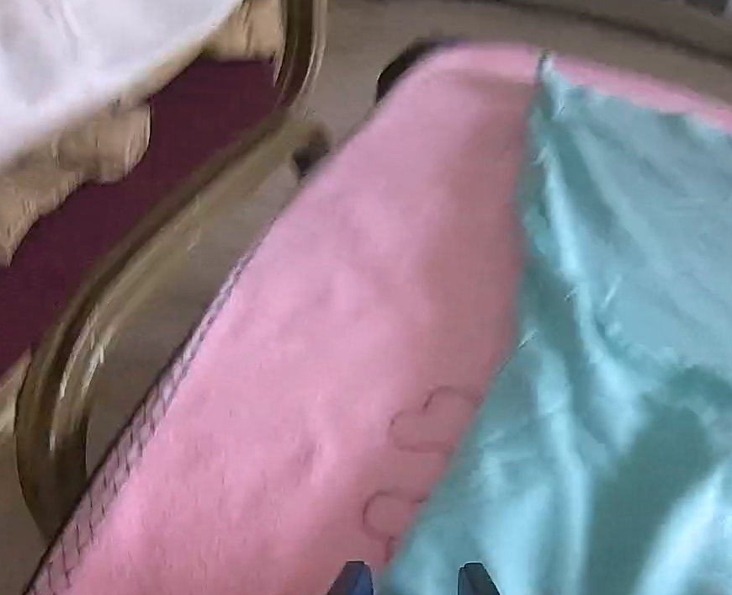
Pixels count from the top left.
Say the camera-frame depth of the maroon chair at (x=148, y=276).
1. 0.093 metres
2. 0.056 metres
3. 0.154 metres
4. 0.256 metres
4. 0.256 metres
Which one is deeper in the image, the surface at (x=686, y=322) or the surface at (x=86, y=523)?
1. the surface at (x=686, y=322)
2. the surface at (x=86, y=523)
1. the surface at (x=686, y=322)
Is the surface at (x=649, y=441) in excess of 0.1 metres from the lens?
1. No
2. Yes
2. Yes
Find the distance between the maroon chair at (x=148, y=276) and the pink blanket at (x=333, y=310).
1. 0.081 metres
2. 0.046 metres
1. 0.081 metres
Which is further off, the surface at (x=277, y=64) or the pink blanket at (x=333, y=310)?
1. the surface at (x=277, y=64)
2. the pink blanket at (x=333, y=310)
1. the surface at (x=277, y=64)
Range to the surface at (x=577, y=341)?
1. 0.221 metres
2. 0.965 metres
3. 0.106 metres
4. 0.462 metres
1. 0.221 metres
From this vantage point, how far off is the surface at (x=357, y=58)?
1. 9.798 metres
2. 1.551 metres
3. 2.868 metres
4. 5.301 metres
2. 1.551 metres
